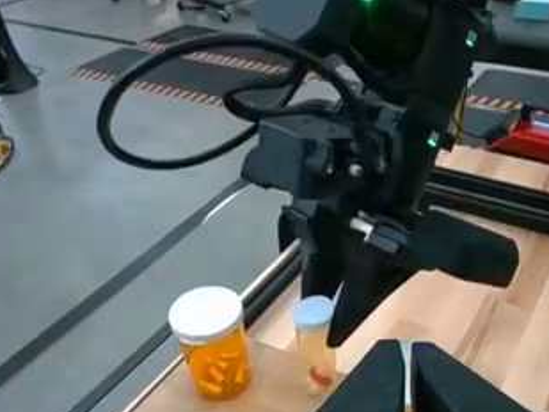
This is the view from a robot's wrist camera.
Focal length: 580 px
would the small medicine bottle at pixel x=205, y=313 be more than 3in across No.
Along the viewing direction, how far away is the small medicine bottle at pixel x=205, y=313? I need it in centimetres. 35.4cm.
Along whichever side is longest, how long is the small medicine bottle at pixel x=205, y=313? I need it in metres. 0.075m.
